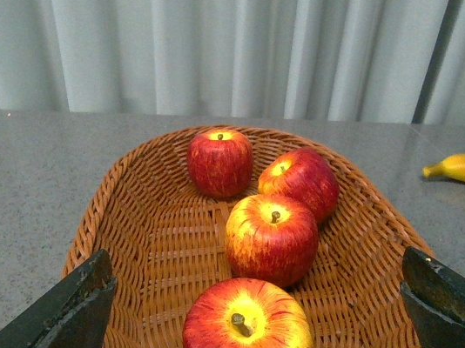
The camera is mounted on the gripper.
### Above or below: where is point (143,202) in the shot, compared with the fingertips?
In the shot, point (143,202) is above the fingertips.

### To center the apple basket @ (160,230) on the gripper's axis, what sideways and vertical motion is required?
Go 6.5 centimeters to the left and 14.0 centimeters down.

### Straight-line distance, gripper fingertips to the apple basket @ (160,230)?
Estimated at 24.3 centimeters.

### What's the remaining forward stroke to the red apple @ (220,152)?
About 23.0 centimeters, forward only.

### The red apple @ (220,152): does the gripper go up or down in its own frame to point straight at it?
In the gripper frame, pointing straight at the red apple @ (220,152) requires the gripper to move down.

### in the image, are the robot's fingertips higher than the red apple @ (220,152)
No.

